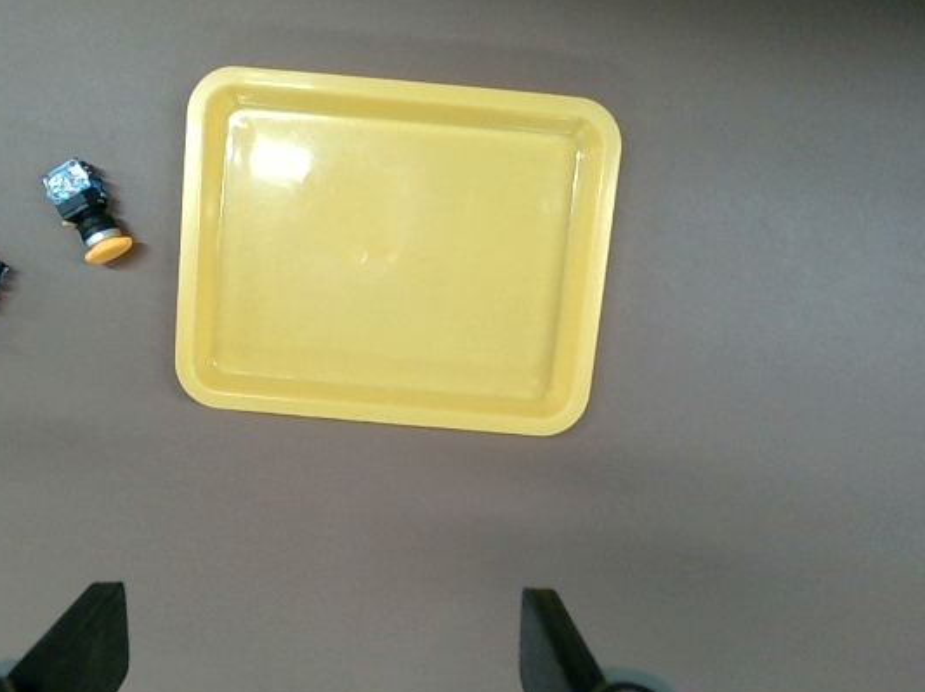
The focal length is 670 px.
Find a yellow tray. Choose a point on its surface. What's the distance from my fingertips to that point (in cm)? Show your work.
Where the fingertips would meet: pixel (329, 602), depth ~ 16.4 cm
Yellow tray: pixel (396, 250), depth ~ 55.1 cm
Forward = object depth - fingertip depth = 55.1 - 16.4 = 38.7 cm
Right of the fingertips ~ 2.9 cm
Down from the fingertips ~ -14.8 cm
Straight-line distance = sqrt(forward**2 + right**2 + down**2) = sqrt(38.7**2 + 2.9**2 + (-14.8)**2) = 41.5 cm
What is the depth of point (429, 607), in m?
0.593
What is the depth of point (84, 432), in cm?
57.6
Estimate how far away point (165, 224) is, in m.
0.552
